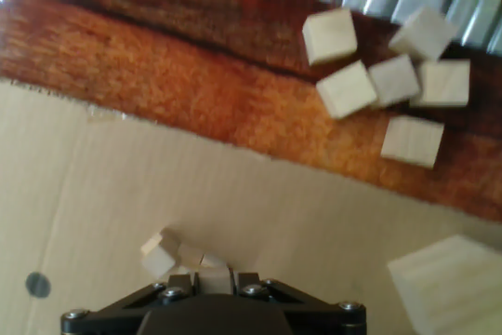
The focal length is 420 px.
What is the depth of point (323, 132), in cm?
33.6
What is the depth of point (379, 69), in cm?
30.2
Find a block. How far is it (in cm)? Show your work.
Location: (345, 88)
Opposite edges: (337, 72), (356, 110)
Apparent size = sqrt((356 - 337)^2 + (110 - 72)^2) = 42 px
True size: about 3.1 cm
Distance from the camera = focal length * true size / apparent size = 420 * 3.1 / 42 = 31.0 cm
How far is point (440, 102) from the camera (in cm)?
30.1
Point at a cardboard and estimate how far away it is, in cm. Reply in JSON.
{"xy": [74, 185], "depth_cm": 34.2}
